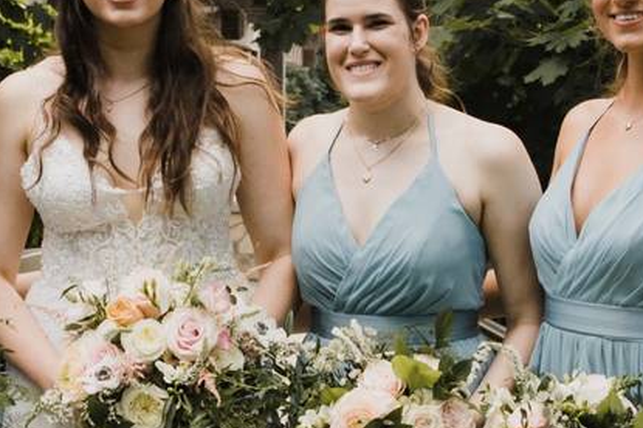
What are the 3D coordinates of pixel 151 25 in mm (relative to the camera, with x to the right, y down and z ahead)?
(-418, -462, 3518)

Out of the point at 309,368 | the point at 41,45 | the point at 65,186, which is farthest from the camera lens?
the point at 41,45

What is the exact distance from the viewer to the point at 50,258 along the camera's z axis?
346 centimetres

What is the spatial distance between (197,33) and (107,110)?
301 millimetres

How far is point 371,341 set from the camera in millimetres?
2796

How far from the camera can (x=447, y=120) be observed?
3407 mm

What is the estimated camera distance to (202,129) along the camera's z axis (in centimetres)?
341

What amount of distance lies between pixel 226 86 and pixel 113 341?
37.4 inches

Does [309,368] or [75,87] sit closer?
[309,368]

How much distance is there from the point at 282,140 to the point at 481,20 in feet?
8.54

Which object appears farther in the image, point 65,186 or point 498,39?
point 498,39

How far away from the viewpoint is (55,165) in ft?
11.0

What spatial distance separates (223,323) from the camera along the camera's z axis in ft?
9.04

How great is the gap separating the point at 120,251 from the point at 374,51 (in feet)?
2.47

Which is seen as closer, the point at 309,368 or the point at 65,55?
the point at 309,368

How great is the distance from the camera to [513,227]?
129 inches

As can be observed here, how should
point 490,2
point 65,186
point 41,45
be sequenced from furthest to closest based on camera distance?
point 41,45
point 490,2
point 65,186

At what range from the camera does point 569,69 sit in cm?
589

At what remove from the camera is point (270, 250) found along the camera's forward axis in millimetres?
3487

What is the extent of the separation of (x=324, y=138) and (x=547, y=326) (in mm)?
769

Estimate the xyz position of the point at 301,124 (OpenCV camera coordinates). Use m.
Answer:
(-0.05, -0.22, 3.64)

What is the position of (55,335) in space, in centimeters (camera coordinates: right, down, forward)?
(-61, 28, 331)

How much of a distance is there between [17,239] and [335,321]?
780 millimetres
